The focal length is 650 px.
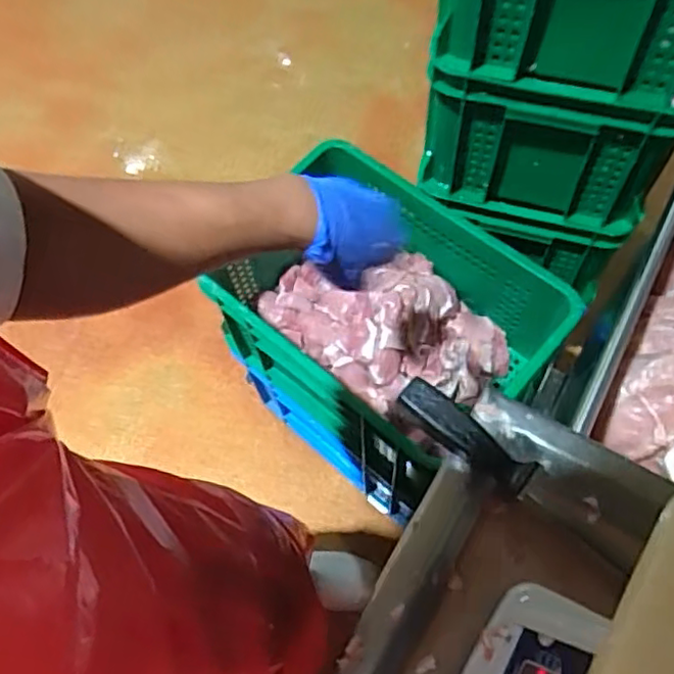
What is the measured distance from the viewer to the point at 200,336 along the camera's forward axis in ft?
5.059

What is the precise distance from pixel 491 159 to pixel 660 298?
1.056ft

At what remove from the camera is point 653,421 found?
0.822 m

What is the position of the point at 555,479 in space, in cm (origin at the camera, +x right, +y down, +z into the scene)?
(17.7, 11.6, 53.1)

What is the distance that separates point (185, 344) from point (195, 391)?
0.116m

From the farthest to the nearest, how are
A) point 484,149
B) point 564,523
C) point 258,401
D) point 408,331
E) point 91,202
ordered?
point 258,401
point 408,331
point 484,149
point 564,523
point 91,202

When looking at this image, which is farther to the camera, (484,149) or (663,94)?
(484,149)

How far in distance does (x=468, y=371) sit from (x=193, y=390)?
662 millimetres

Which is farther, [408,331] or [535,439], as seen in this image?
[408,331]

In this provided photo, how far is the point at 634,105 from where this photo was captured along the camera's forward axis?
849 millimetres

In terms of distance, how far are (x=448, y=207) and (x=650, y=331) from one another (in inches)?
15.28

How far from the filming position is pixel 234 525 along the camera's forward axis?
476mm

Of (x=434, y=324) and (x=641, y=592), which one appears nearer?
(x=641, y=592)

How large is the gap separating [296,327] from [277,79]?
1142 millimetres

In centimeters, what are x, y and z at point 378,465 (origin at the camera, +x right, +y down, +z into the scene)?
(7.0, 21.6, 110.2)

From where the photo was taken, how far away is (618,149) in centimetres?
91.7

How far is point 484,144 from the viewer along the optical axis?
0.983 m

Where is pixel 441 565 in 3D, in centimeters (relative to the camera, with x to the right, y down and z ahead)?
(8.1, 17.7, 50.8)

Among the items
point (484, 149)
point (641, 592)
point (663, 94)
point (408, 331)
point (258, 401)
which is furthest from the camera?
point (258, 401)

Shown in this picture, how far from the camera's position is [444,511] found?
1.704 ft

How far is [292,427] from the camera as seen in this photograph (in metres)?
1.436

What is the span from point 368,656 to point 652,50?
0.737 m

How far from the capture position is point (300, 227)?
0.443m
